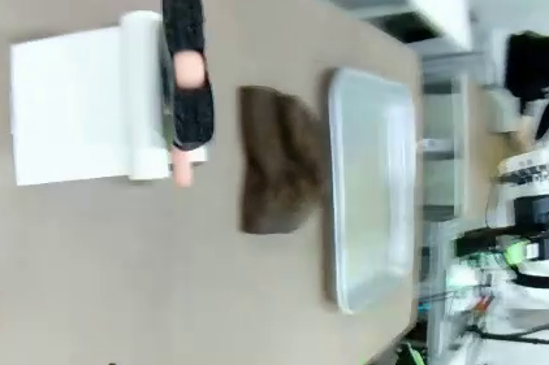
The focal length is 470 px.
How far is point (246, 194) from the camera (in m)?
0.51
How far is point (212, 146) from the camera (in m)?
0.46
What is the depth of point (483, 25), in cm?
318.4
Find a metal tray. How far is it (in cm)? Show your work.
Position in the image: (370, 105)
Endpoints: (372, 74), (372, 303)
Size in pixels = 303 - 74 = 229 px
Physical size ≈ 37.3 cm
Depth = focal length · physical size / size in pixels = 470 · 37.3 / 229 = 76.6 cm
